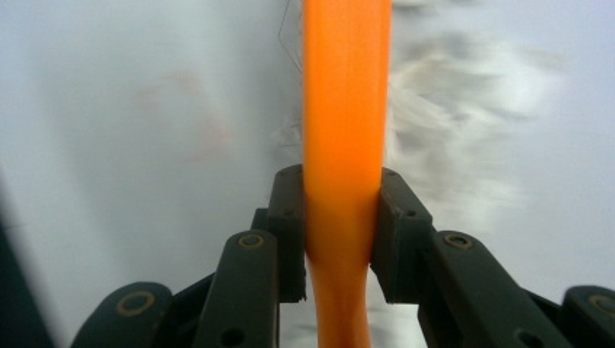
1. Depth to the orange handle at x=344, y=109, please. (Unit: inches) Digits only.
3.2
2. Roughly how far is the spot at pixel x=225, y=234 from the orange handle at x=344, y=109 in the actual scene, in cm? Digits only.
10.2
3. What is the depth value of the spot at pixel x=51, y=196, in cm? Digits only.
15.5
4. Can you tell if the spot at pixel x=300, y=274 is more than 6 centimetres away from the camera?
yes
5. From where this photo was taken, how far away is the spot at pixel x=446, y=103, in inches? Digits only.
6.4
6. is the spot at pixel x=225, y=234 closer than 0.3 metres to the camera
yes
